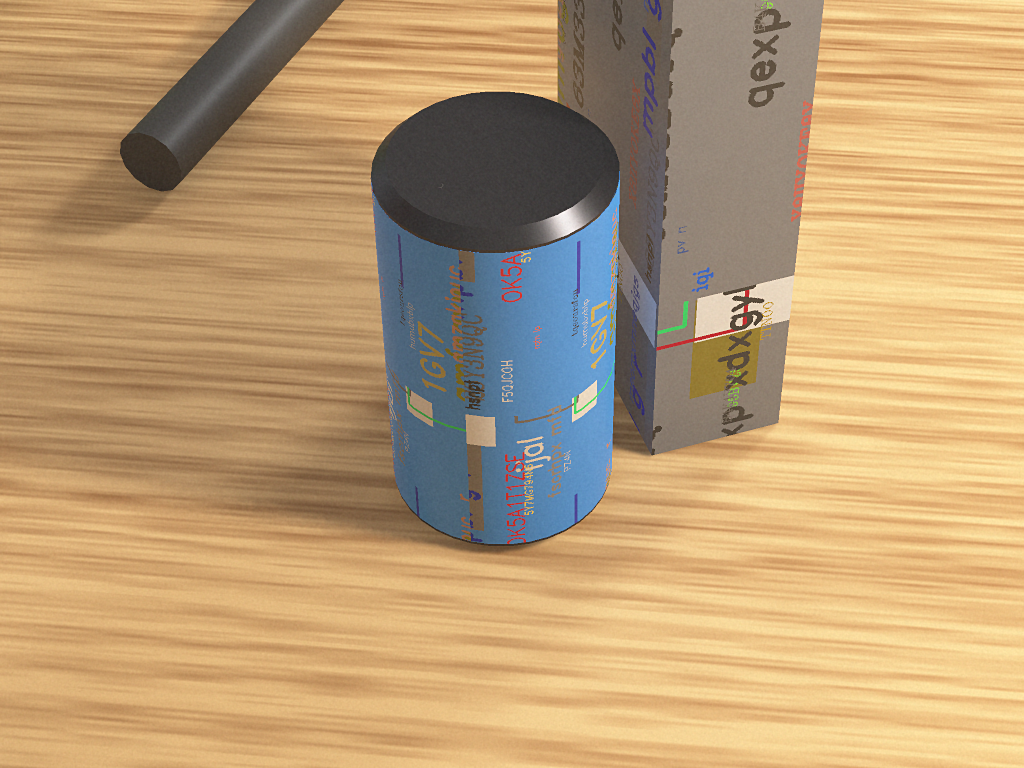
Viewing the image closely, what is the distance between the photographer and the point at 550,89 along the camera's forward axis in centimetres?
76.9

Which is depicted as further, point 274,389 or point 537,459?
point 274,389

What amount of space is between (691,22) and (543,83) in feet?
0.824

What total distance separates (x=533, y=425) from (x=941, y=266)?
19.4 centimetres

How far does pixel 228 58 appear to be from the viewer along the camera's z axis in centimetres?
74.3

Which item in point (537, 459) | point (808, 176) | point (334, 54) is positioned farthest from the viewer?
point (334, 54)

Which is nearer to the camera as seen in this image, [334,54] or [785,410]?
[785,410]

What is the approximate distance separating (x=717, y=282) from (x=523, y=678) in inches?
4.93

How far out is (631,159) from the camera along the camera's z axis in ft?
1.908

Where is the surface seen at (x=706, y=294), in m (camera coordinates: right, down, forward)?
(0.056, -0.026, 0.593)

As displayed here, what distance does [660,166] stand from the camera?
0.558 m

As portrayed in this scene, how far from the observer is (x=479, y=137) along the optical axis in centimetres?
55.0

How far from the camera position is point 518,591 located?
596 millimetres

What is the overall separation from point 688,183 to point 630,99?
30 millimetres

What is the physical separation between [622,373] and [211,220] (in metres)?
0.167

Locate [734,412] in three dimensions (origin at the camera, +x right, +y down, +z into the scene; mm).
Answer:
(68, 9, 632)

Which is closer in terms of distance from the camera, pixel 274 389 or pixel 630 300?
pixel 630 300

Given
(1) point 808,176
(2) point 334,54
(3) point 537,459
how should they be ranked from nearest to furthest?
1. (3) point 537,459
2. (1) point 808,176
3. (2) point 334,54

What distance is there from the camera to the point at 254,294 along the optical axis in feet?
2.263

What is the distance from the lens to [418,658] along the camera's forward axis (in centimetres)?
57.9

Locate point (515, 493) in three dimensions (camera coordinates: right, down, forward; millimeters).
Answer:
(1, 31, 588)

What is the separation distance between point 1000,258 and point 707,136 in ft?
0.609

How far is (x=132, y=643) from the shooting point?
0.585 metres
